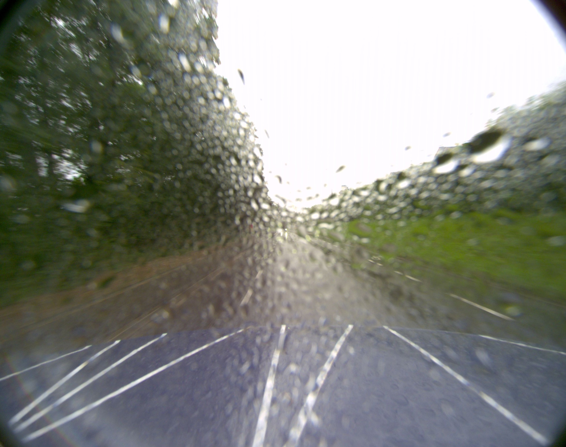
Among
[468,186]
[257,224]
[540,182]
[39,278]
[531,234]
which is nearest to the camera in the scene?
[39,278]

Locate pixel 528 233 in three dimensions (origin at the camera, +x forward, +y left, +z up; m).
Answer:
(5.47, -6.74, -0.21)

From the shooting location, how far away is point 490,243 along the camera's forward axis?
19.9ft

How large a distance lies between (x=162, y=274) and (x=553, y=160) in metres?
12.2

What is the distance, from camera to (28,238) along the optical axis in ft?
14.1

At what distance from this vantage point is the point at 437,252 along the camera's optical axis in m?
7.23

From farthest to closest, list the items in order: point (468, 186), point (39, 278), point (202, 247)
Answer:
point (202, 247) > point (468, 186) > point (39, 278)

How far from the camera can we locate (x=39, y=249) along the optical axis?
4.46 metres

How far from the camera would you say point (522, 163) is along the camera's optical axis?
6.39 m

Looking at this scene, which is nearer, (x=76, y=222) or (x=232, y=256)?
(x=76, y=222)

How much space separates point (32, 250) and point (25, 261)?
0.28 m

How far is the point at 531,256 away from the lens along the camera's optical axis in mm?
4783

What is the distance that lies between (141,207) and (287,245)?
10721 mm

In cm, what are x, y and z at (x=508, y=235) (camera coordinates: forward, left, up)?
(589, -666, -29)

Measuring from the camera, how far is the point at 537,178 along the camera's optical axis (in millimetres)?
6308

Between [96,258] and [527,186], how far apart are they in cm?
1301

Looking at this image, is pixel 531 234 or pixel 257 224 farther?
pixel 257 224

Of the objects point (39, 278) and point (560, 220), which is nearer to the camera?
point (39, 278)

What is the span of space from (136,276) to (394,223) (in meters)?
13.4

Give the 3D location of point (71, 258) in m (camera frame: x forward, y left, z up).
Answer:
(4.82, 5.16, -0.81)

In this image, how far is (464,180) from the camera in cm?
867

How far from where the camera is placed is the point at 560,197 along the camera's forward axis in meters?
5.73

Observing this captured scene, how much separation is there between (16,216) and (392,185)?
55.9 feet
